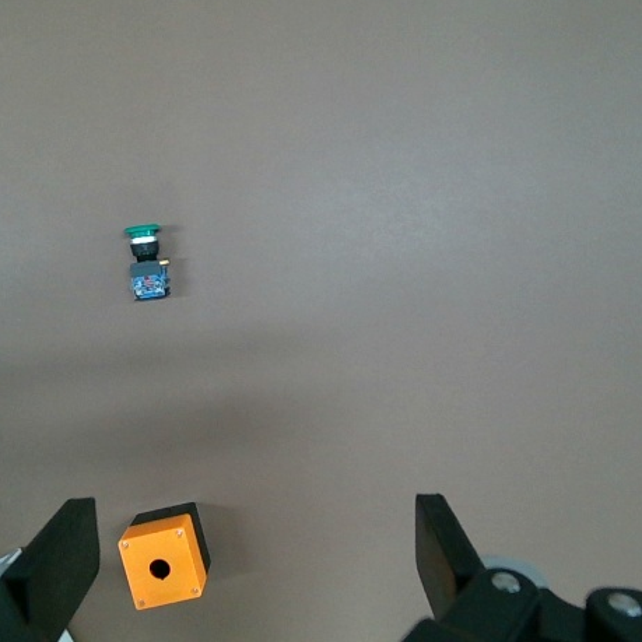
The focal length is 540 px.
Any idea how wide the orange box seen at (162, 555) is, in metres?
Looks like 0.085 metres.
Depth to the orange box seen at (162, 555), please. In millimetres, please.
562 millimetres, roughly.
